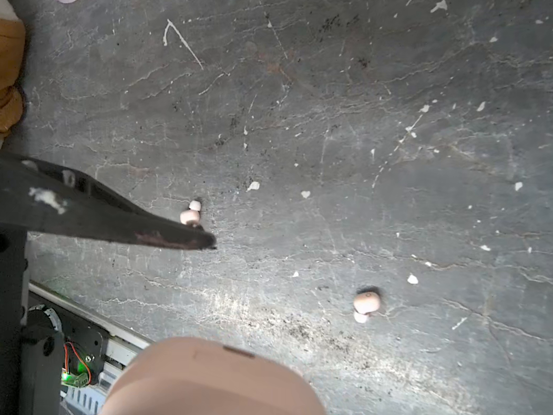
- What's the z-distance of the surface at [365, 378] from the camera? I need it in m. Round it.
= 0.33
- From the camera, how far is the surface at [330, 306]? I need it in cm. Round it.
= 33
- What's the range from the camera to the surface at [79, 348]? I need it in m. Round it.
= 0.41
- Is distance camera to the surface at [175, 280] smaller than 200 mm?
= No
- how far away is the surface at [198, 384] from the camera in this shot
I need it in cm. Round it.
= 7
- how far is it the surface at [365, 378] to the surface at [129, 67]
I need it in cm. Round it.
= 39
